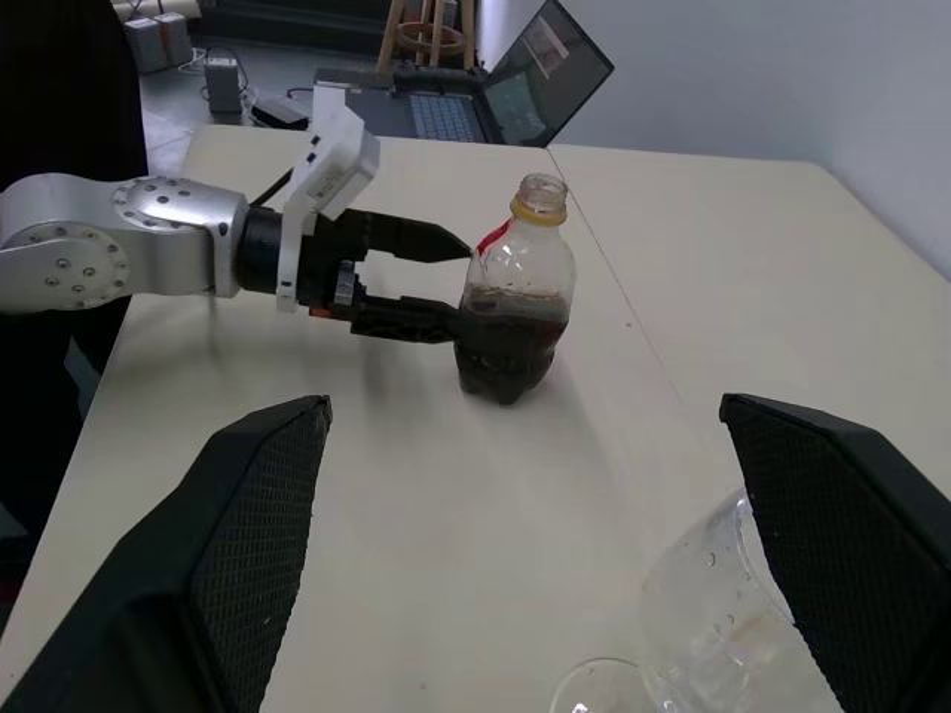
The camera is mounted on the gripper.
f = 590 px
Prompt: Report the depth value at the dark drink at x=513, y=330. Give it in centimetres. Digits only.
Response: 35.4

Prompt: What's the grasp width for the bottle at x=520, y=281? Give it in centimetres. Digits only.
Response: 6.4

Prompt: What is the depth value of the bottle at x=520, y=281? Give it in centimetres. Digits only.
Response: 33.9

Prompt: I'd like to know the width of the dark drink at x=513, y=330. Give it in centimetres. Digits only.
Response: 6.1

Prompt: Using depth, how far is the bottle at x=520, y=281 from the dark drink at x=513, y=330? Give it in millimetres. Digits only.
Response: 31

